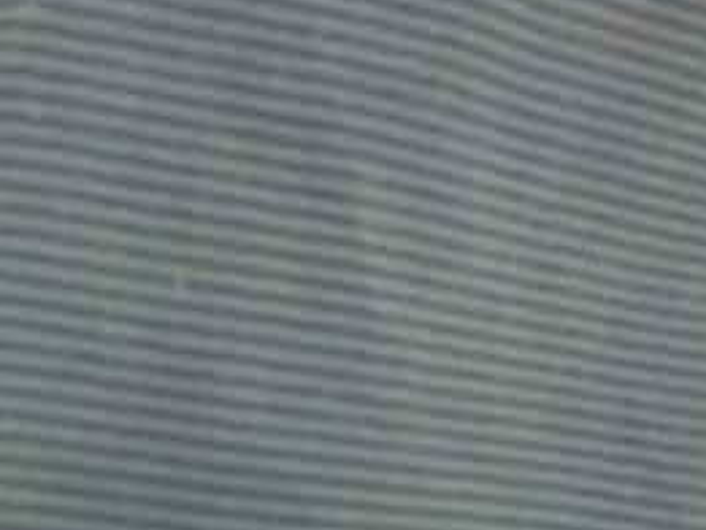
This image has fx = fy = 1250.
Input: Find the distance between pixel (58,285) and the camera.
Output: 14.7 centimetres
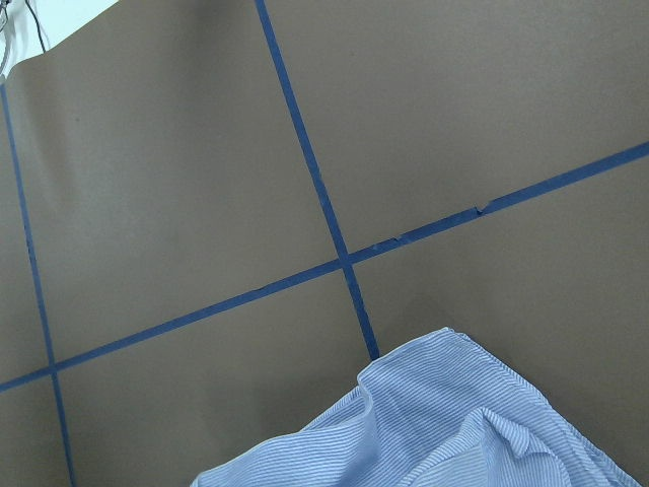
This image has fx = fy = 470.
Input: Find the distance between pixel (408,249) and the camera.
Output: 41.7 centimetres
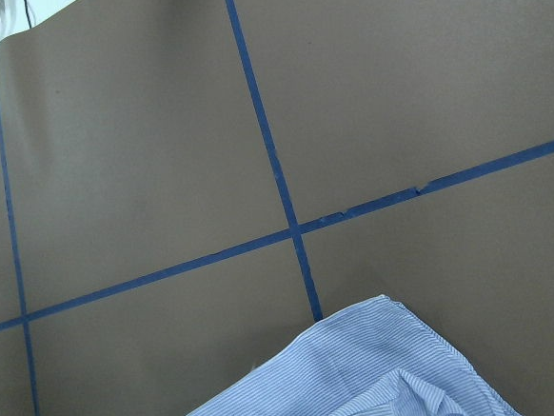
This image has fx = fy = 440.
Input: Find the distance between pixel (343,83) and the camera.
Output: 44.3 centimetres
